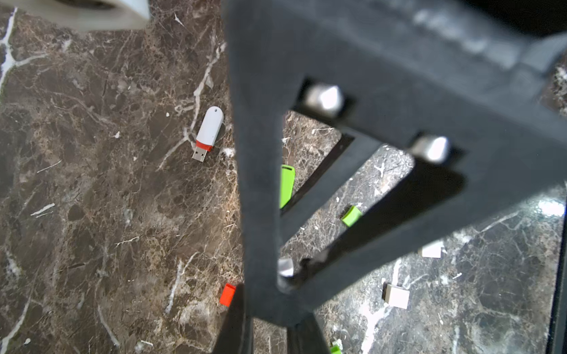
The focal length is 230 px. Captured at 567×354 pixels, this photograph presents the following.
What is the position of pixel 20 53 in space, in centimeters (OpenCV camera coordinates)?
(-29.4, -13.0, 22.9)

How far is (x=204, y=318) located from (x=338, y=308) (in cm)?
13.1

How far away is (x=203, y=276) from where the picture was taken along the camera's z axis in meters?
0.23

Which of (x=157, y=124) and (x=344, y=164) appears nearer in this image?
(x=344, y=164)

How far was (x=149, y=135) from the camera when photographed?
0.23m

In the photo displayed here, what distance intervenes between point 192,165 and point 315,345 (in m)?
0.20

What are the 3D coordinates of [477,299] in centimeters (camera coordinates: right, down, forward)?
(18.8, 11.1, 23.8)

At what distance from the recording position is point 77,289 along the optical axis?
218 mm

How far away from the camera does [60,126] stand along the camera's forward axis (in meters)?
0.23

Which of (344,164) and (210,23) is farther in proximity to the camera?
(210,23)

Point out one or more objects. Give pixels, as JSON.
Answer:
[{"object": "red band", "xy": [204, 146]}]

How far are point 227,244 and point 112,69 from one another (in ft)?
0.72

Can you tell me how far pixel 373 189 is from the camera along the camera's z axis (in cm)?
23.8

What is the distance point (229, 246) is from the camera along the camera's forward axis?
0.748 feet

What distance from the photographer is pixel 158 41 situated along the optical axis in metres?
0.24

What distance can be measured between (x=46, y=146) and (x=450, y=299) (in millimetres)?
440

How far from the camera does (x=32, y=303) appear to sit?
0.21 meters

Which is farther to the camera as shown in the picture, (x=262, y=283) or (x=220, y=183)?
(x=220, y=183)
